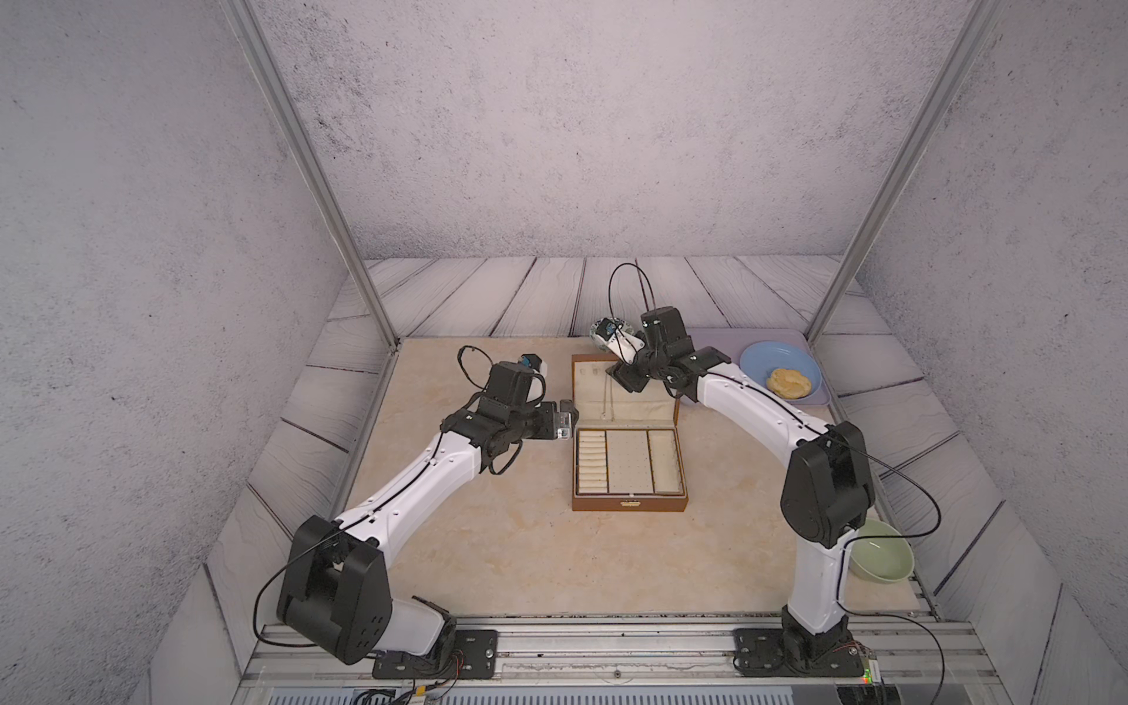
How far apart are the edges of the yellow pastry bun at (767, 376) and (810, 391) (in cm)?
10.3
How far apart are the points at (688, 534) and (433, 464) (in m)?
0.571
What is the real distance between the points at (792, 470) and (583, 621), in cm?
50.8
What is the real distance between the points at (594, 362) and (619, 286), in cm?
32.4
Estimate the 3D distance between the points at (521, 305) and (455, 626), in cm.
75.8
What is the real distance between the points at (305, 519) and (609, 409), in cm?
65.4
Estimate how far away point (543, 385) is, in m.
0.681
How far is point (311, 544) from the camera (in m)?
0.424
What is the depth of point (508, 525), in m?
0.895
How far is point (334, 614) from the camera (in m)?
0.418
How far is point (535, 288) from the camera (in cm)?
114.4
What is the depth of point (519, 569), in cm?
84.0
